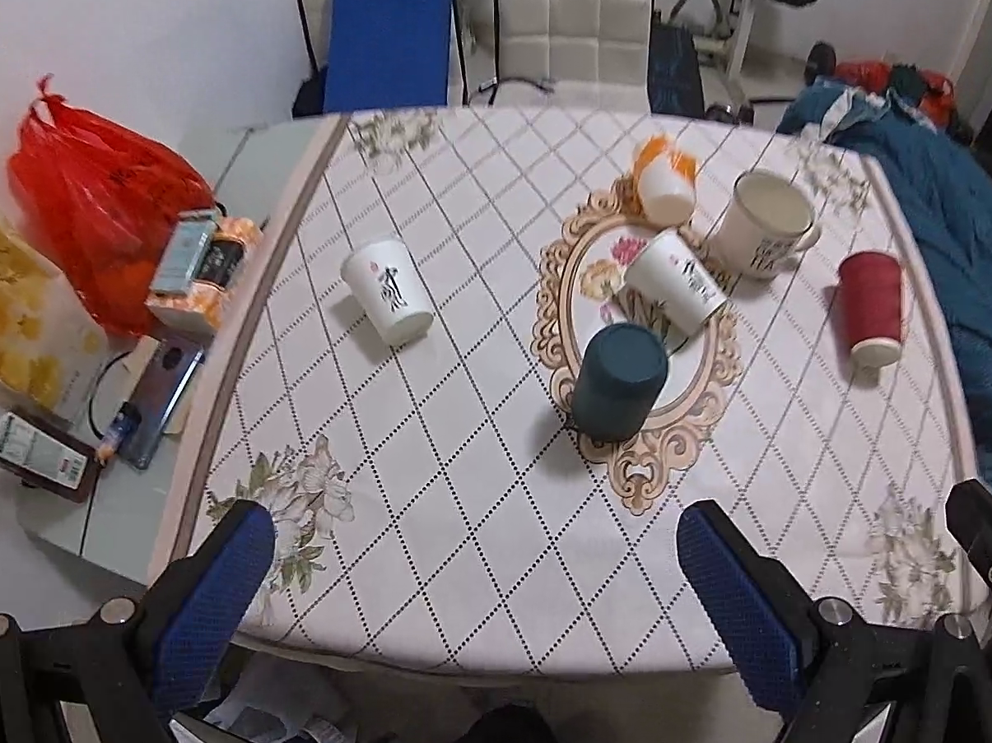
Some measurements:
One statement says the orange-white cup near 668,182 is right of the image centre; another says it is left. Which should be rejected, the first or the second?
The second
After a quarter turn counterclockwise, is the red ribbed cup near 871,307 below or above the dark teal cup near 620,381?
Above
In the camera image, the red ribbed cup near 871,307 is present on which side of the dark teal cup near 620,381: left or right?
Right
